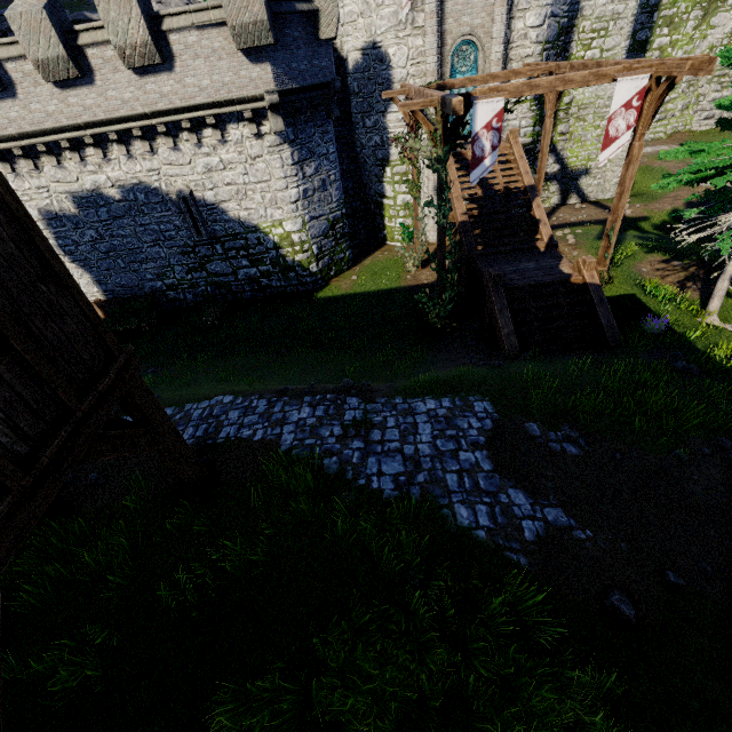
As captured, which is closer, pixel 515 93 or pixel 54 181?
pixel 515 93

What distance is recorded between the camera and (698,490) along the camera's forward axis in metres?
6.64

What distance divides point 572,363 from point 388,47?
650 inches

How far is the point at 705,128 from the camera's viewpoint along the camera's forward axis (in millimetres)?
28172

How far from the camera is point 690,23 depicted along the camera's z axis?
25.2 m

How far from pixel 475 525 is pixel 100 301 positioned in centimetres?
2146

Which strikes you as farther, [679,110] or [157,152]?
[679,110]

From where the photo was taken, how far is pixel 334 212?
1850 centimetres

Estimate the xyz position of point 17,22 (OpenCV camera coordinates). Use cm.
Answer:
(-1135, -1120, 1193)

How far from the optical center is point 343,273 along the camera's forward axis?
66.8 feet

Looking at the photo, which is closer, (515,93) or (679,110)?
(515,93)

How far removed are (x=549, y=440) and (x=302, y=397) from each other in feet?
17.5

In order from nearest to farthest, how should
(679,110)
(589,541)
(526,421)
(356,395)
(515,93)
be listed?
(589,541) < (526,421) < (356,395) < (515,93) < (679,110)

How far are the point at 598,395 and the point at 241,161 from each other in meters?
15.9

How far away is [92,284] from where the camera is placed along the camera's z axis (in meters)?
18.8

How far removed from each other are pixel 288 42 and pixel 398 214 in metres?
9.59

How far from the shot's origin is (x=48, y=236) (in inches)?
677

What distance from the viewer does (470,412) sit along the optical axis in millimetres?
7703

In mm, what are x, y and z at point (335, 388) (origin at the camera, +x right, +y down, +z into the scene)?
(-740, 545, 8938)

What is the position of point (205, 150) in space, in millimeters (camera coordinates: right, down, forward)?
(-6706, -8997, 15273)

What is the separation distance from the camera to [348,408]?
806cm

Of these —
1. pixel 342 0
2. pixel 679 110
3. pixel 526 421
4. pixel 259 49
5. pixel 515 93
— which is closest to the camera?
pixel 526 421

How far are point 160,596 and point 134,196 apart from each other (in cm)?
1722
